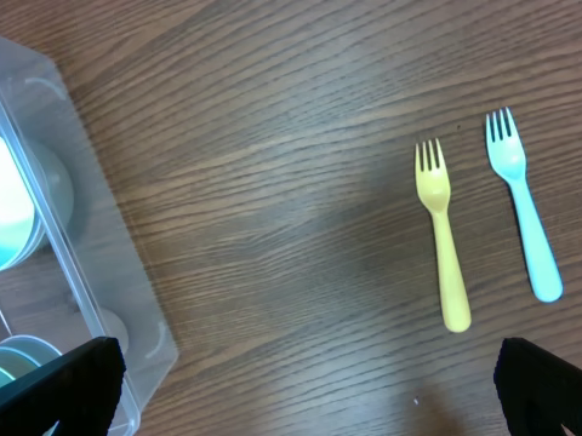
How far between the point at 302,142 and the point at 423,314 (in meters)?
0.178

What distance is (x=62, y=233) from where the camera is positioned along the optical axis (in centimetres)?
26.2

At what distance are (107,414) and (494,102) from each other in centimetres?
31.7

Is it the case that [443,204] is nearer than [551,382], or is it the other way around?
[551,382]

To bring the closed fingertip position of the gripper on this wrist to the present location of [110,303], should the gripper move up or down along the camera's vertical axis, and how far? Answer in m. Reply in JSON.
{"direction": "down", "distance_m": 0.032}

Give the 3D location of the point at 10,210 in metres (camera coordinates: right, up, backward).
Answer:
(-0.245, 0.007, -0.348)

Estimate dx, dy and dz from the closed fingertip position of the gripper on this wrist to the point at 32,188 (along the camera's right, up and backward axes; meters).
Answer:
(-0.168, 0.054, -0.160)

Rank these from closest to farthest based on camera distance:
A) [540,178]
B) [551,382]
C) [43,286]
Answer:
[551,382], [540,178], [43,286]

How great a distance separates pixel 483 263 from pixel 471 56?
0.538ft

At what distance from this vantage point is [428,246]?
32.2cm

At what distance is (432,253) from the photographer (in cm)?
32.2

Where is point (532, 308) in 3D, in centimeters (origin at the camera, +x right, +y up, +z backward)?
(20.0, -7.5, -31.6)

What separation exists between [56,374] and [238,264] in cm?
27.6

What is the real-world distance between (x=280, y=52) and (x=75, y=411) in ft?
0.964

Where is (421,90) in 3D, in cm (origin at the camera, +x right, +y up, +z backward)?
(10.2, 10.0, -30.4)

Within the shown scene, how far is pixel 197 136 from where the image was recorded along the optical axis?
33.7 centimetres

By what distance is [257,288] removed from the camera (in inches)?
13.80

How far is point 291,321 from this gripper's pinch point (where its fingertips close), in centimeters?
26.2

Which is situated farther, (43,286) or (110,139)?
(43,286)

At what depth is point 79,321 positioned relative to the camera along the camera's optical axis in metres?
0.383

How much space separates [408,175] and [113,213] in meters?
0.257

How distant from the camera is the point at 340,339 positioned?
0.346 meters

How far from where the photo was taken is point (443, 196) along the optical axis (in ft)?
1.001

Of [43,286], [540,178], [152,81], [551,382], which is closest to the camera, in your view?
[551,382]

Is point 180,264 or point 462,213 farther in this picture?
point 180,264

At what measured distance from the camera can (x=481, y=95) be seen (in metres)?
0.298

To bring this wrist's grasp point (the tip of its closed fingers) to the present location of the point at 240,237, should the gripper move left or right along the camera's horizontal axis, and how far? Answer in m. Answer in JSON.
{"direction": "left", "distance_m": 0.046}
